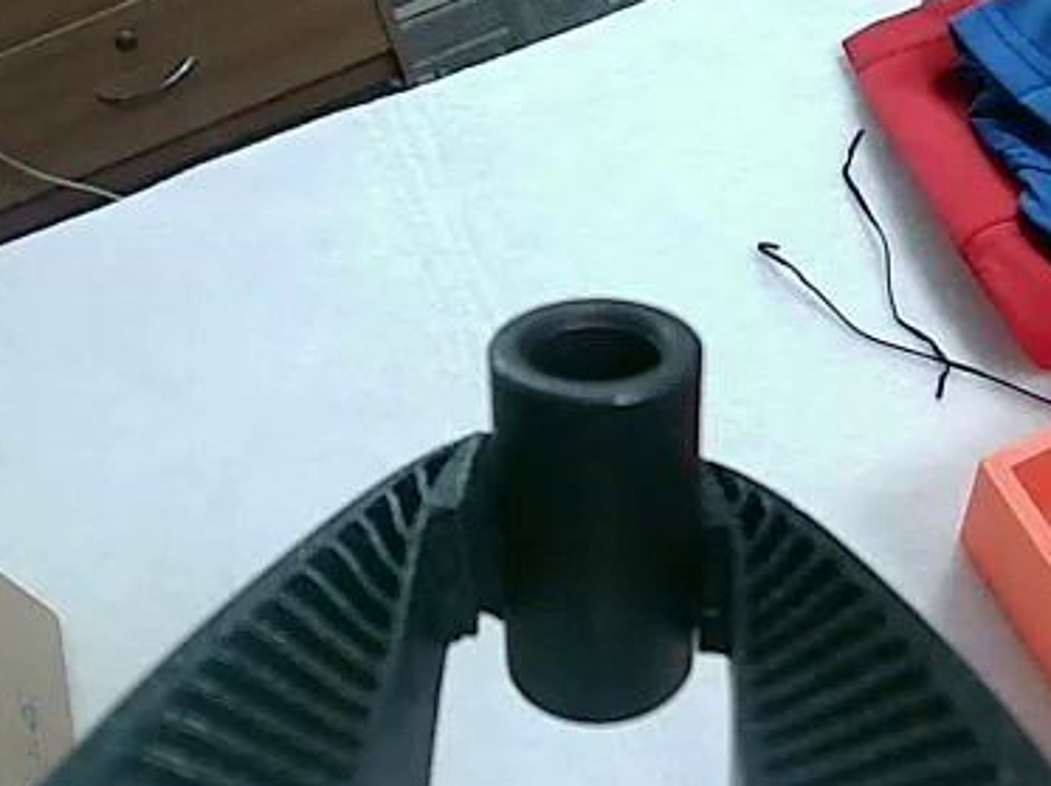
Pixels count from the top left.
> What gripper opening do I need for the sleeve seen at (x=595, y=474)?
22 mm.
> What's the physical length of the sleeve seen at (x=595, y=474)?
A: 68 mm B: 45 mm
B
> I'd like the distance from the camera to the sleeve seen at (x=595, y=474).
A: 27 mm B: 120 mm C: 13 mm D: 57 mm
B
